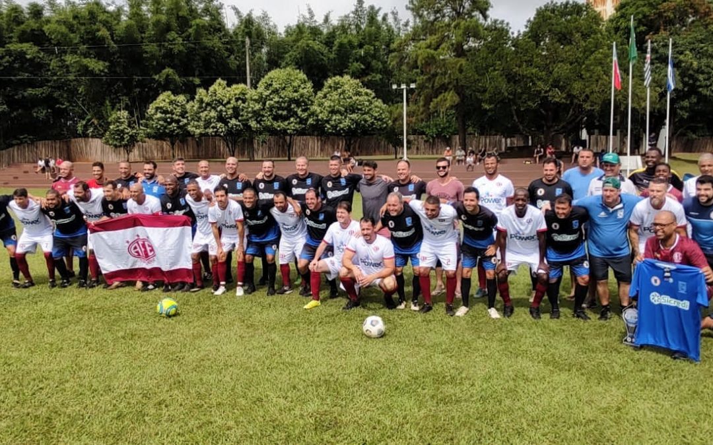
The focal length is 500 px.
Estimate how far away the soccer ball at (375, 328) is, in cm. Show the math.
Opposite edges: (362, 327), (385, 327)
Real size: about 29.3 cm
Size in the image = 385 - 362 = 23 px
Depth = focal length * real size / size in the image = 500 * 29.3 / 23 = 637.0 cm
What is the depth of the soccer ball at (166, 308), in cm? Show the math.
Opposite edges: (156, 307), (178, 307)
Real size: about 31.2 cm
Size in the image = 178 - 156 = 22 px
Depth = focal length * real size / size in the image = 500 * 31.2 / 22 = 709.1 cm
